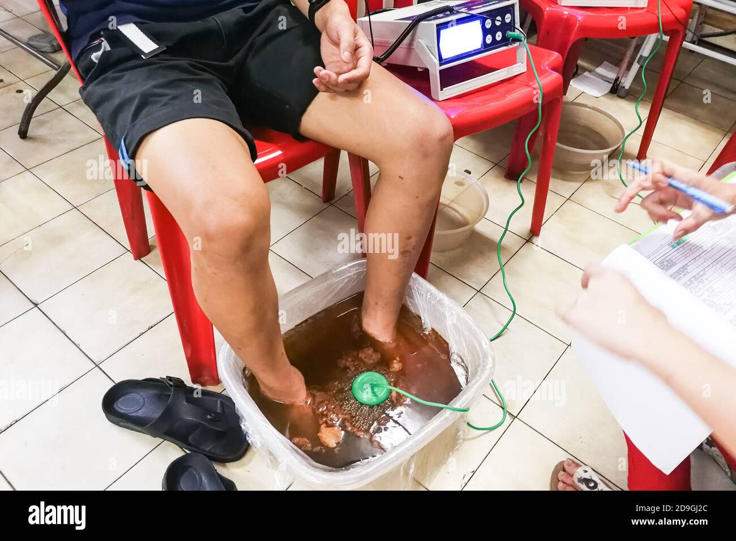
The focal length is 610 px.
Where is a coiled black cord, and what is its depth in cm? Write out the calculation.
Position in the image: (409, 31)
Edges: (373, 58), (449, 5)
Size in the image = √((449 − 373)² + (58 − 5)²) = 93 px
Physical size ≈ 16.4 cm
Distance = focal length × physical size ÷ size in the image = 610 × 16.4 ÷ 93 = 107.6 cm
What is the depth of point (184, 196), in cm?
76.6
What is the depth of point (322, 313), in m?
1.126
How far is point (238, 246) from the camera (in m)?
0.778
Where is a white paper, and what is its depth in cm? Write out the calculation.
Position in the image: (596, 80)
Edges: (576, 87), (617, 71)
Size in the image = √((617 − 576)² + (87 − 71)²) = 44 px
Physical size ≈ 13.9 cm
Distance = focal length × physical size ÷ size in the image = 610 × 13.9 ÷ 44 = 192.7 cm
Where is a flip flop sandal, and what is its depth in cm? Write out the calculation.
Position in the image: (179, 416)
Edges: (107, 392), (247, 438)
Size in the image = √((247 − 107)² + (438 − 392)²) = 147 px
Physical size ≈ 24.2 cm
Distance = focal length × physical size ÷ size in the image = 610 × 24.2 ÷ 147 = 100.4 cm
